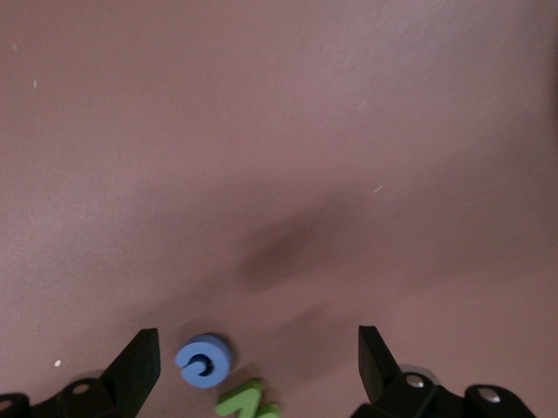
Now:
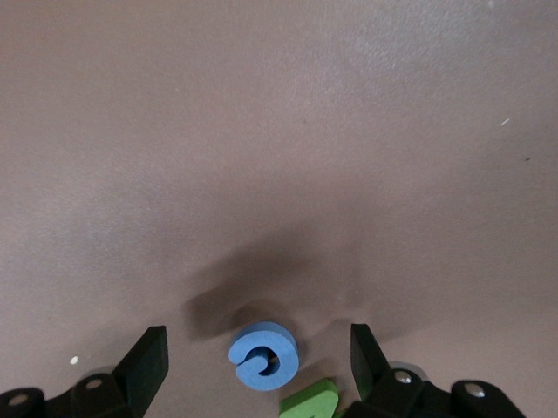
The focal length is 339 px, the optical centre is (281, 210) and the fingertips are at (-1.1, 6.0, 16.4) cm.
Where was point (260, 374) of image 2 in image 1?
[199, 375]
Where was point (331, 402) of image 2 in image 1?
[254, 398]
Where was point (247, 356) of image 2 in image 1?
[189, 361]
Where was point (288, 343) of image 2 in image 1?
[220, 352]
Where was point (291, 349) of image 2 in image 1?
[222, 357]
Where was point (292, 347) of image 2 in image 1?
[223, 355]
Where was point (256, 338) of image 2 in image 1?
[196, 347]
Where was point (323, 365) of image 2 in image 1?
[250, 368]
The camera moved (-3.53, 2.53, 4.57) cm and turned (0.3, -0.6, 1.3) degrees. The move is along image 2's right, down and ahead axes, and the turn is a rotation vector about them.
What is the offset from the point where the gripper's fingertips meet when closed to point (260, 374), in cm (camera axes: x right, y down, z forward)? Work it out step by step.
Match in image 1: (199, 375)
Lens distortion: small
Without the rotation = (199, 375) rotated by (-0.3, 0.6, -1.3) degrees = (206, 379)
Disparity in x = 206 − 260 = -54 px
Pixels from centre = 206 − 281 = -75 px
Depth = (focal length × move right − pixels from centre × move ahead) ÷ disparity = (339 × (-3.53) − (-75) × 4.57) ÷ (-54) = (-1196.67 − (-342.75)) ÷ (-54) = -853.92 ÷ (-54) = 15.8 cm
Right of the camera = (x − centre x) × depth ÷ focal length = (260 − 281) × 15.8 ÷ 339 = -1.0 cm
Down from the camera = (y − centre y) × depth ÷ focal length = (374 − 210) × 15.8 ÷ 339 = 7.6 cm
Offset = (right, down, depth) − fingertips = (-1.0, 7.6, 15.8) − (-1.1, 6.0, 16.4) = (0.1, 1.6, -0.6) cm
Would the fingertips close on that exact spot? maybe
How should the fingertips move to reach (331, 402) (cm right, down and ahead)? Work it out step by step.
Match in image 1: (254, 398)
Lens distortion: small
Without the rotation = (254, 398) rotated by (-0.3, 0.6, -1.3) degrees = (262, 401)
Disparity in x = 262 − 331 = -69 px
Pixels from centre = 262 − 281 = -19 px
Depth = (focal length × move right − pixels from centre × move ahead) ÷ disparity = (339 × (-3.53) − (-19) × 4.57) ÷ (-69) = (-1196.67 − (-86.83)) ÷ (-69) = -1109.84 ÷ (-69) = 16.1 cm
Right of the camera ≈ 2.4 cm
Down from the camera ≈ 9.3 cm
Offset = (right, down, depth) − fingertips = (2.4, 9.3, 16.1) − (-1.1, 6.0, 16.4) = (3.5, 3.3, -0.3) cm
Would the fingertips close on that exact spot? no
